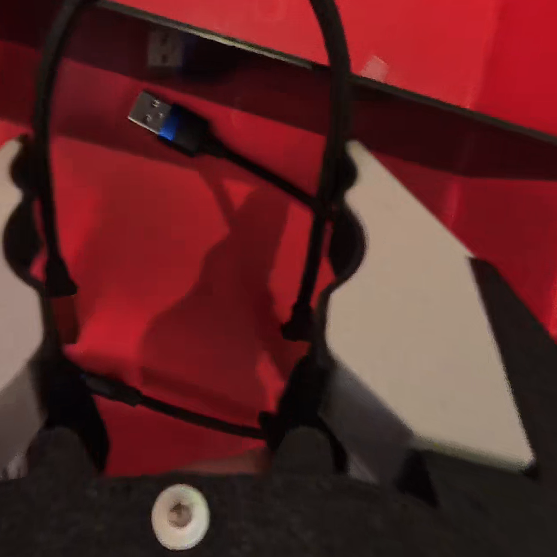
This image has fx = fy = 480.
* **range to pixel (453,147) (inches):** 6
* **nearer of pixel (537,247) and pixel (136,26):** pixel (136,26)
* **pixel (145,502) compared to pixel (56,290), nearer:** pixel (145,502)
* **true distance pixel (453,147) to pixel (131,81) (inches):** 4
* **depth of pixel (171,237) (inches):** 7
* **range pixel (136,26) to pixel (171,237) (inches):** 4
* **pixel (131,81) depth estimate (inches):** 6
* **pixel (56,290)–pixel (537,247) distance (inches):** 6
